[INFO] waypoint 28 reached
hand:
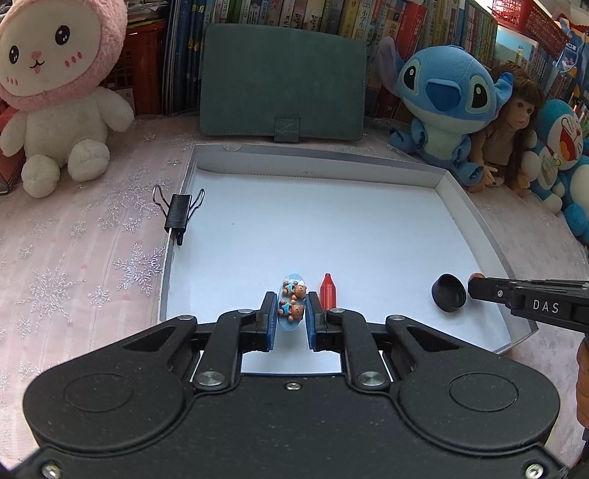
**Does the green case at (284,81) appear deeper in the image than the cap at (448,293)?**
Yes.

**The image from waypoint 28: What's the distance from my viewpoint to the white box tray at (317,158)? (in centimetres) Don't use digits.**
Twenty-seven centimetres.

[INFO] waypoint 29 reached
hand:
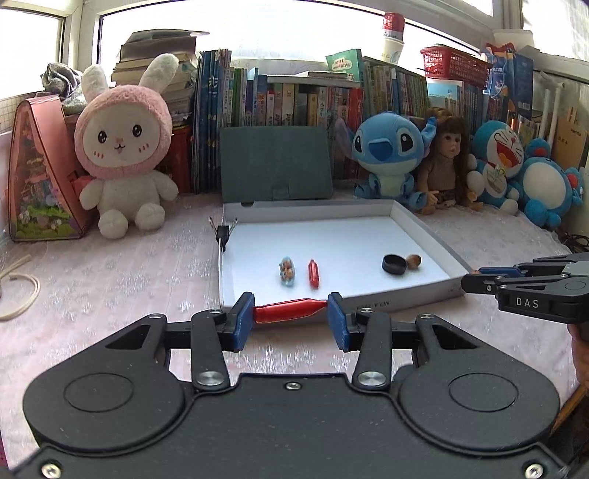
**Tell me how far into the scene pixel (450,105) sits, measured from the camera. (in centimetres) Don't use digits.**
Fifty-eight centimetres.

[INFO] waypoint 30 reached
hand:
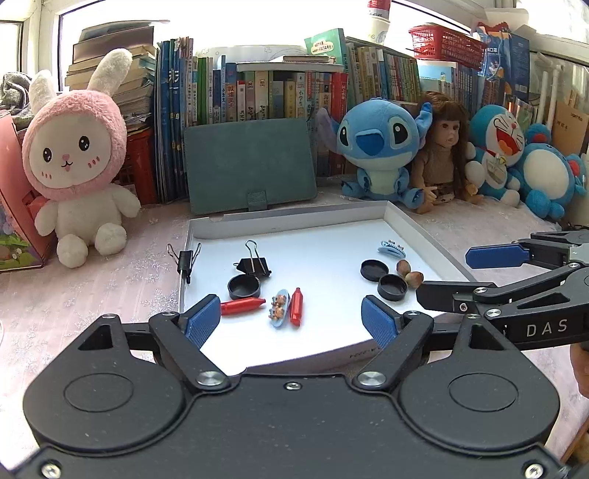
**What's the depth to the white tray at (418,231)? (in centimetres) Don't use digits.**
Thirty-five centimetres.

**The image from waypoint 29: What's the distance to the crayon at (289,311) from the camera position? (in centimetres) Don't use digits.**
Fifteen centimetres.

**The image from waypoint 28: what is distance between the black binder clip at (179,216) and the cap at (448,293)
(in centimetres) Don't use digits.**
Twenty-two centimetres.

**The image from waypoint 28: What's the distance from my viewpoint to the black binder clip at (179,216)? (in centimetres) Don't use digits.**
Eighteen centimetres.

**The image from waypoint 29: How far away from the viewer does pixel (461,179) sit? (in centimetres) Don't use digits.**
Fifty-six centimetres.

